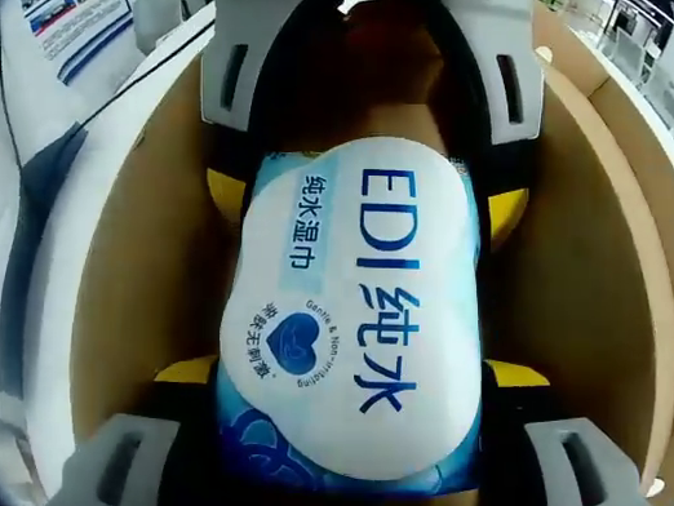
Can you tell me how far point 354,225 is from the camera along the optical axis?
0.257ft

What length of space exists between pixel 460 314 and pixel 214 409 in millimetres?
76

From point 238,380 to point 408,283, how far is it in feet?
0.173

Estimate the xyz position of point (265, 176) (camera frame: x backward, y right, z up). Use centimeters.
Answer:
(-9.6, -2.7, 2.8)

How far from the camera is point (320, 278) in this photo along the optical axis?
2.86 inches

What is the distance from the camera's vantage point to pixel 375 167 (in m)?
0.086

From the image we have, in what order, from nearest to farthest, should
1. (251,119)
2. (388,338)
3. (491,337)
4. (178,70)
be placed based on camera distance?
(388,338), (251,119), (491,337), (178,70)

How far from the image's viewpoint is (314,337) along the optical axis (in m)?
0.066

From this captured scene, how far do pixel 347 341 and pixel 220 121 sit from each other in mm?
89

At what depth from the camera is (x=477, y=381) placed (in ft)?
0.207

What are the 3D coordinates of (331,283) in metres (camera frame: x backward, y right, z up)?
(-0.072, -0.002, -0.008)

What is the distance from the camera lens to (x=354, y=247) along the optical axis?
0.247 ft

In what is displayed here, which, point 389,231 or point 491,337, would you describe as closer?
point 389,231

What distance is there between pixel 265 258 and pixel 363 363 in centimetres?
4.0

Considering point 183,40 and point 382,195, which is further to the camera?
point 183,40

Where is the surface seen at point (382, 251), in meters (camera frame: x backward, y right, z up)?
(-0.074, 0.013, 0.000)

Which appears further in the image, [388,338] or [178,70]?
[178,70]

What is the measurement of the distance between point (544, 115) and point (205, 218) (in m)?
0.154

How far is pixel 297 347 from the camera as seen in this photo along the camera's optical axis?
0.215 ft

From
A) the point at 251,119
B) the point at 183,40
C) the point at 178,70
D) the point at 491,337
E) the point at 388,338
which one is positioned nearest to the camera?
the point at 388,338

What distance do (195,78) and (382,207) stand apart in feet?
0.324

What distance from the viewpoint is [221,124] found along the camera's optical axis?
0.090 m

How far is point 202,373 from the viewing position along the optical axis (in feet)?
0.267
